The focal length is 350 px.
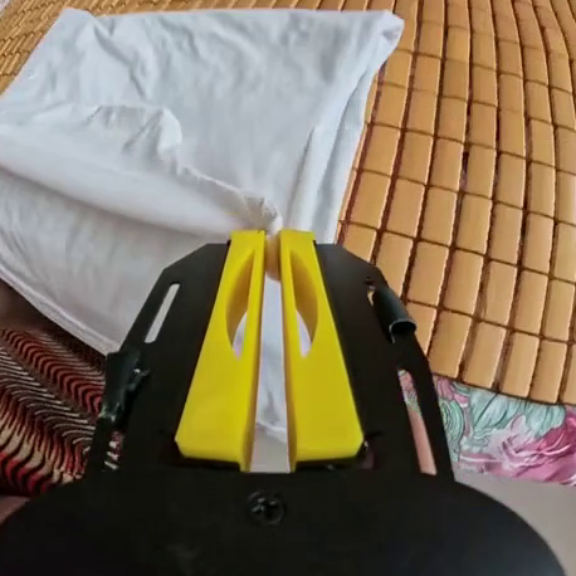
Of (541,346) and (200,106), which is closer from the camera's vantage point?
(541,346)

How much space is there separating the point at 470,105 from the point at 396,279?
0.148 meters

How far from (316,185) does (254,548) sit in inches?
8.14

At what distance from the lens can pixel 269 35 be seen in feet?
0.826

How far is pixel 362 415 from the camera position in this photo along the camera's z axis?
2.66 inches

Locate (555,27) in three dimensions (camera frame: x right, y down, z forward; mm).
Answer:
(262, -230, 216)

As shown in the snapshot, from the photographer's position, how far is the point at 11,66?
0.337m

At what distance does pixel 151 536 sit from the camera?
4.4cm

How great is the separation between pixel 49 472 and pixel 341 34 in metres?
0.457

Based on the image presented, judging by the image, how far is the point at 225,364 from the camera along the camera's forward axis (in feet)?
0.247

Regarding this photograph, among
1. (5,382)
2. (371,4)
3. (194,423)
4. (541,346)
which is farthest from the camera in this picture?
(5,382)

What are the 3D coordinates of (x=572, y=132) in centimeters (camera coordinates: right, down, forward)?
(22.3, -10.8, 20.3)

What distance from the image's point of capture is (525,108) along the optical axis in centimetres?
21.5

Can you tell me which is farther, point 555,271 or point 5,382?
point 5,382

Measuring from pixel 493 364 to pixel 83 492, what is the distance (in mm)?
220

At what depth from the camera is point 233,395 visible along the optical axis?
7.0cm

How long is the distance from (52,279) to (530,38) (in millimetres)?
477

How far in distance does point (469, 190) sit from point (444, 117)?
5.9 centimetres

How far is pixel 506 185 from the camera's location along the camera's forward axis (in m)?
0.210

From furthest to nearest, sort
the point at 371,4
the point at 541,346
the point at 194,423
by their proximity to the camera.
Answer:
the point at 371,4 → the point at 541,346 → the point at 194,423

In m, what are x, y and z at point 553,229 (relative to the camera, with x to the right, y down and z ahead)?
(0.184, -0.033, 0.203)

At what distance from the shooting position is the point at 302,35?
9.60 inches
